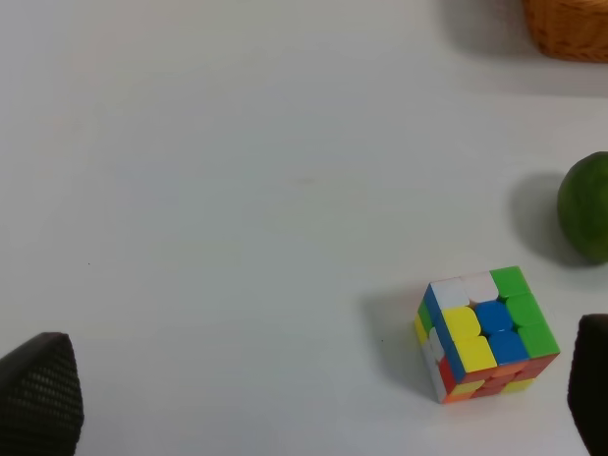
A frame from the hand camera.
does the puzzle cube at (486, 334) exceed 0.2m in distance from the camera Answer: yes
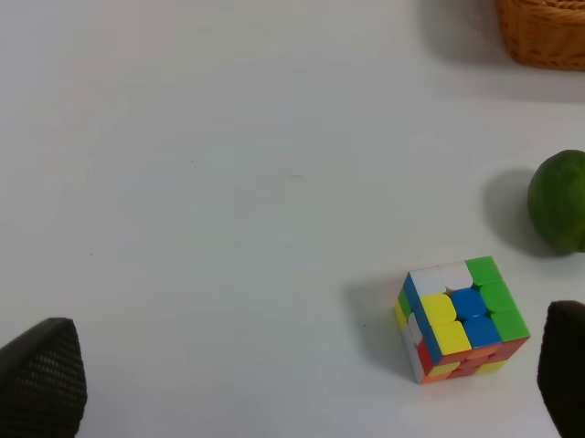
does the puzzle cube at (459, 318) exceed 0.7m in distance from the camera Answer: no
